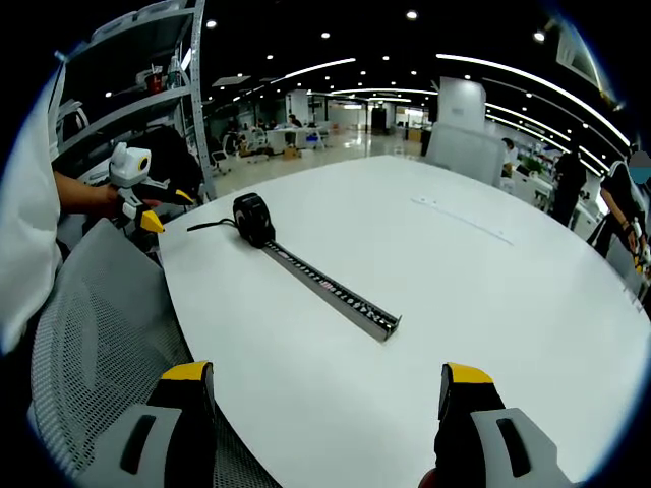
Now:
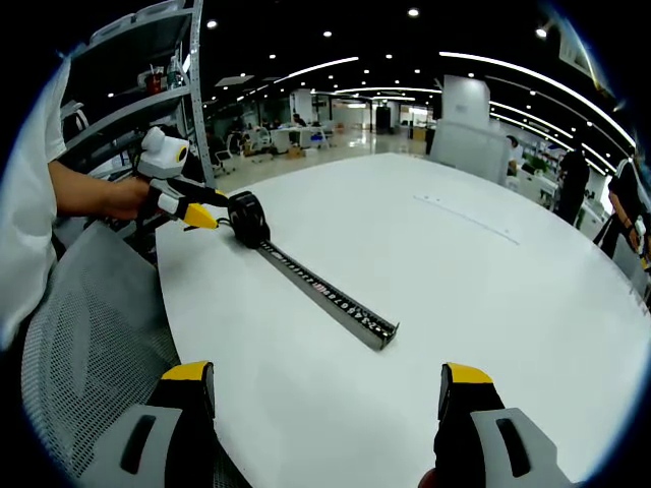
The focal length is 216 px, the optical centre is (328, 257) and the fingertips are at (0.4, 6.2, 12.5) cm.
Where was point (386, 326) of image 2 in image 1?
[390, 319]
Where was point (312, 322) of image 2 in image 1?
[317, 318]
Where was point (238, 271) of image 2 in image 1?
[244, 270]
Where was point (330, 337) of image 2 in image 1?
[337, 329]
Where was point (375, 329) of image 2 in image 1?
[380, 322]
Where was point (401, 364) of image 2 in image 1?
[403, 354]
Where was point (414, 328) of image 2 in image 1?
[414, 322]
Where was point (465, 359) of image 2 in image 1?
[465, 358]
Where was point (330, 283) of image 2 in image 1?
[335, 280]
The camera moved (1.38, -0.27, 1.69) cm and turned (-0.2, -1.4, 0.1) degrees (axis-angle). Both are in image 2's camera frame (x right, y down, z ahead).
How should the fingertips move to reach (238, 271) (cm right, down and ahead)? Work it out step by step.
Match in image 1: (244, 270)
Lens distortion: too large to triangulate
Depth by eye ≈ 30.2 cm
Right of the camera ≈ -13.5 cm
Down from the camera ≈ 2.1 cm
From the fingertips = (right, down, depth) − fingertips = (-13.5, 2.1, 30.2) − (0.4, 6.2, 12.5) = (-13.9, -4.1, 17.7) cm
Would the fingertips close on that exact spot? no
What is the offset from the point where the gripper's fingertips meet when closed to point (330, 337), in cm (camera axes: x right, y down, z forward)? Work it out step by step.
Match in image 1: (337, 329)
Lens distortion: too large to triangulate
Depth by eye ≈ 20.4 cm
Right of the camera ≈ 0.1 cm
Down from the camera ≈ 7.8 cm
From the fingertips = (right, down, depth) − fingertips = (0.1, 7.8, 20.4) − (0.4, 6.2, 12.5) = (-0.3, 1.6, 7.9) cm
Would the fingertips close on that exact spot? no
